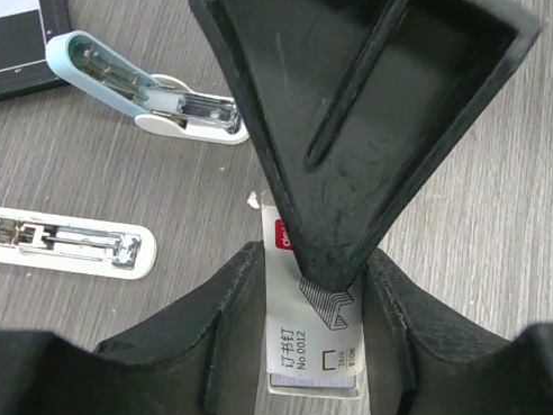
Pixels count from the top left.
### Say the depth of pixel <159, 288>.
Approximately 10.9 inches.

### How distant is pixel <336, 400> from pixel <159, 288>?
Approximately 4.5 inches.

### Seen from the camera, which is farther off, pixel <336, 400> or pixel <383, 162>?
Pixel <336, 400>.

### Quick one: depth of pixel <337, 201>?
Approximately 4.5 inches.

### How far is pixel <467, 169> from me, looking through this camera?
Approximately 11.1 inches.

